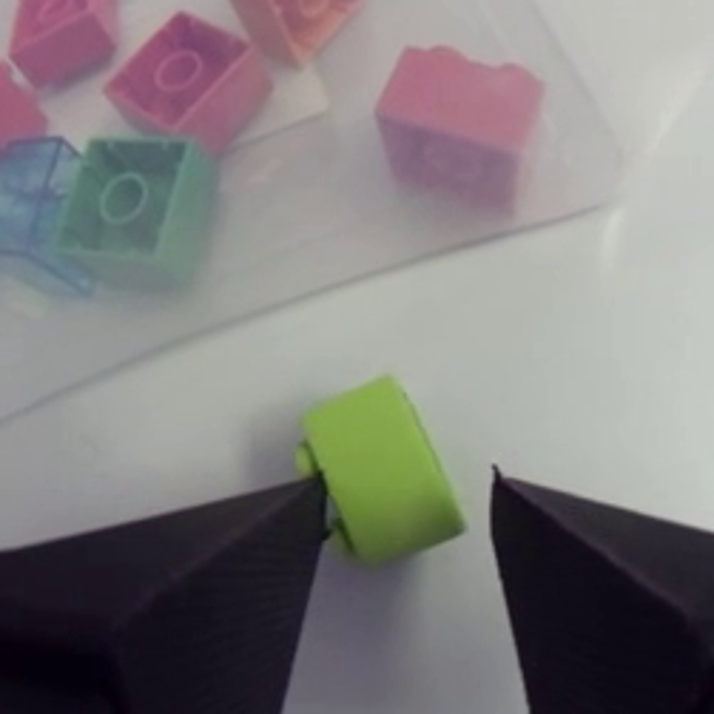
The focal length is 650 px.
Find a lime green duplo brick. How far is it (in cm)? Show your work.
Location: (365, 450)
Endpoints: (337, 397), (411, 554)
Span in pixels = sqrt((411 - 337)^2 + (554 - 397)^2) = 174 px
Physical span ≈ 2.9 cm
Distance = focal length * physical span / span in pixels = 650 * 2.9 / 174 = 10.8 cm
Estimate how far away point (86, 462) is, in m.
0.149
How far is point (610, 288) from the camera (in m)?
0.147
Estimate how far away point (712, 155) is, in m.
0.153
